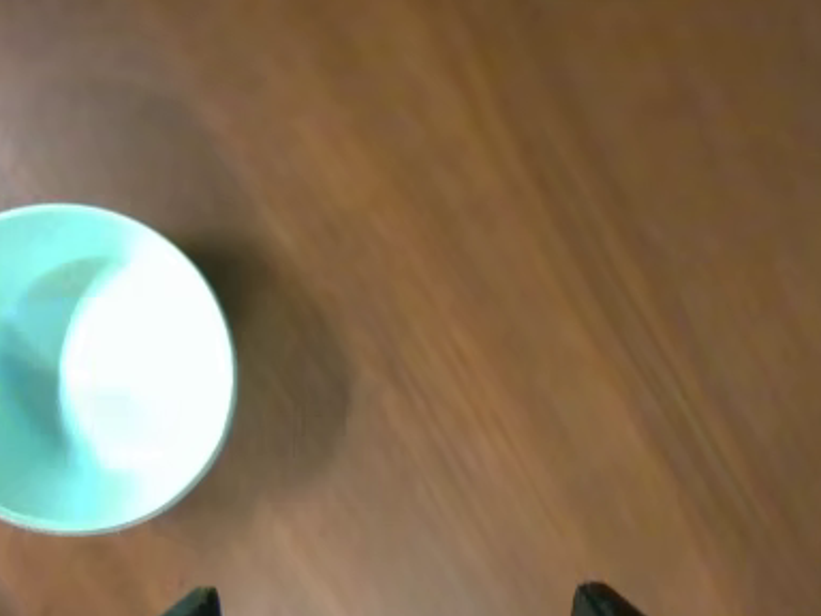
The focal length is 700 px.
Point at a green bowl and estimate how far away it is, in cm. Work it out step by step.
Location: (65, 364)
Opposite edges: (64, 204), (64, 533)
Span in the image = 533 - 204 = 329 px
Actual span ≈ 12.2 cm
Depth = focal length * actual span / span in the image = 700 * 12.2 / 329 = 26.0 cm
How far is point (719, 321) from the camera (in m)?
0.306
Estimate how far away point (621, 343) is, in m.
0.304
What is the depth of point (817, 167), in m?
0.301
